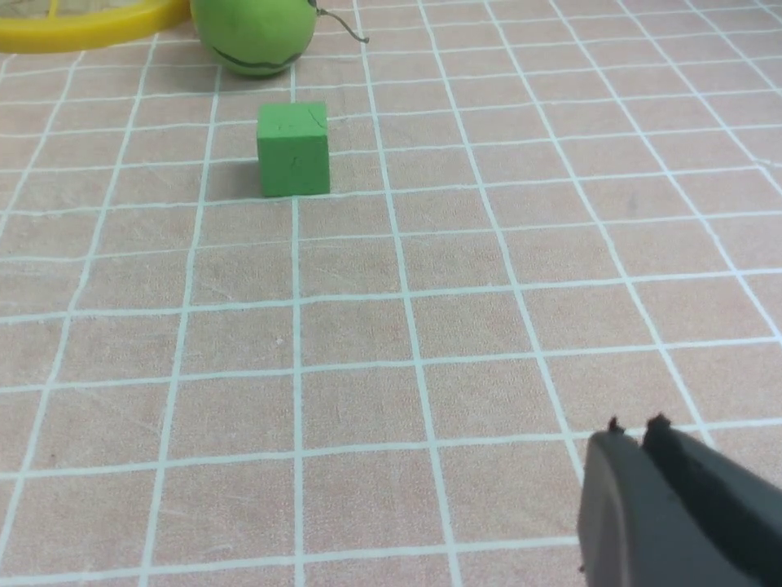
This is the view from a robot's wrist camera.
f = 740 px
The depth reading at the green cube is 36.9 cm.
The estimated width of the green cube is 3.6 cm.
